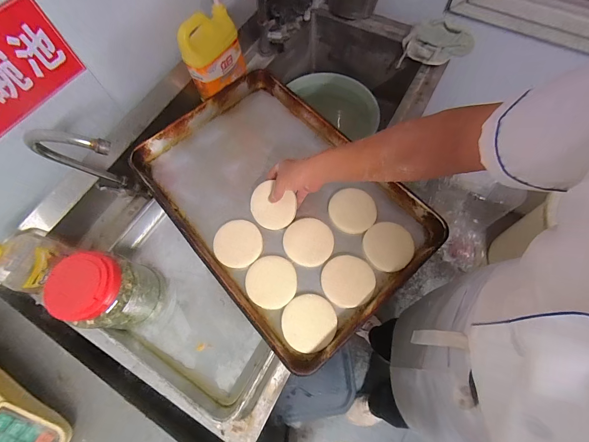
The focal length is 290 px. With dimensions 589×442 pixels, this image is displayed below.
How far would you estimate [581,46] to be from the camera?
86.6 cm

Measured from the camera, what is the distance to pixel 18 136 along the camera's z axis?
54.2 centimetres

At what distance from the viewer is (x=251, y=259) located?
1.931ft

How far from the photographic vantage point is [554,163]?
25.9 centimetres

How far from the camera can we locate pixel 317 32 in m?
1.01

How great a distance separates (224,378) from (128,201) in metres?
0.49

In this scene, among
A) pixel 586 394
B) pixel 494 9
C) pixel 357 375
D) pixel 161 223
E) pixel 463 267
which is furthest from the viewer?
pixel 463 267

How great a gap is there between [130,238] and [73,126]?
0.27 meters

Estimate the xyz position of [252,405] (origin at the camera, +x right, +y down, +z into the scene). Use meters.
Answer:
(-0.077, 0.341, 0.527)

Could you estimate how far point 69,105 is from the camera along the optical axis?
591mm

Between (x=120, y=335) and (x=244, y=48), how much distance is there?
33.46 inches

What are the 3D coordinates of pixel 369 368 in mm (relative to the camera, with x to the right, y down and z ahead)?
(323, 632, 1220)

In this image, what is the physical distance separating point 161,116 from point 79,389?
61.2 cm

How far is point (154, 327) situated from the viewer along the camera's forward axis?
1.962 feet

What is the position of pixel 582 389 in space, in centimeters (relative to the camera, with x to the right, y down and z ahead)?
(19.8, 11.6, 19.6)

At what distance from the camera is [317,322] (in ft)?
1.75

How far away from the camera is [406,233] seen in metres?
0.59

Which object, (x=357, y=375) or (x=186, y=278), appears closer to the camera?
(x=186, y=278)

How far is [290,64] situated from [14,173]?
3.088 feet

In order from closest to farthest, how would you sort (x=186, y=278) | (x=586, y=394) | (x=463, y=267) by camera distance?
(x=586, y=394) → (x=186, y=278) → (x=463, y=267)

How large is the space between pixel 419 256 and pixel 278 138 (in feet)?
1.36

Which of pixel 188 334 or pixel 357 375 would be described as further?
pixel 357 375

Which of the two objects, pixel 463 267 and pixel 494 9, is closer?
pixel 494 9
